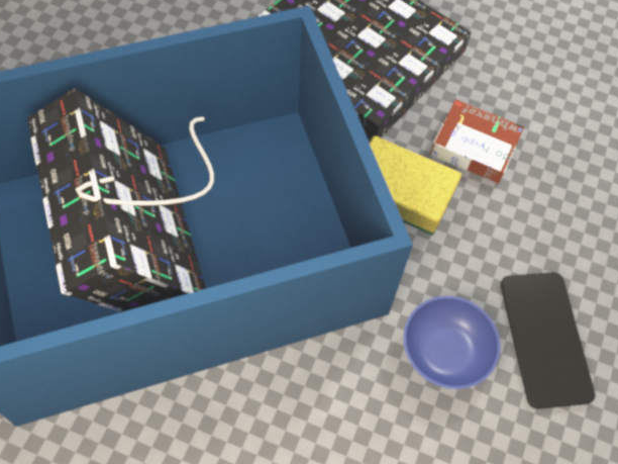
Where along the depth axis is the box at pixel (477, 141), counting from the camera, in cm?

92.9

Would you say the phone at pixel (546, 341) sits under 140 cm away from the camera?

Yes

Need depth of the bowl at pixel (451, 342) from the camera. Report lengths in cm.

83.2

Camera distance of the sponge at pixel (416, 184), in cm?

88.6

